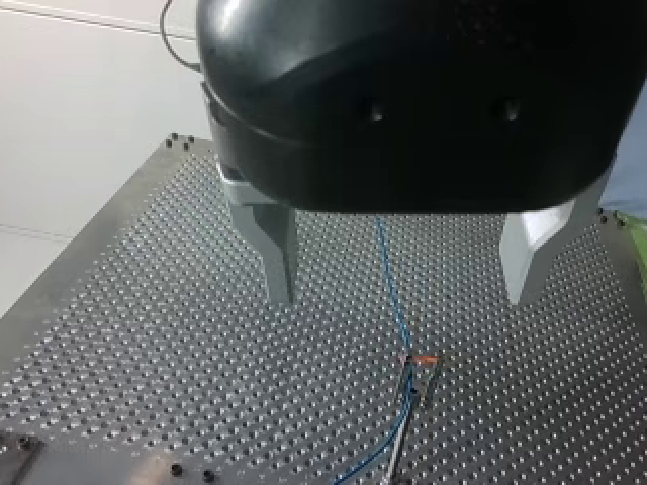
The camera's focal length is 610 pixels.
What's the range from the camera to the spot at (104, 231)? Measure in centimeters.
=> 86.9
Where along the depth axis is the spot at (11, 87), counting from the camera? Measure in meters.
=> 1.659
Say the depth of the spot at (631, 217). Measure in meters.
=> 1.078
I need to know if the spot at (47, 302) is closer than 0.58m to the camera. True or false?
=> false
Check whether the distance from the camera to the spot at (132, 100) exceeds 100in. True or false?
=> false
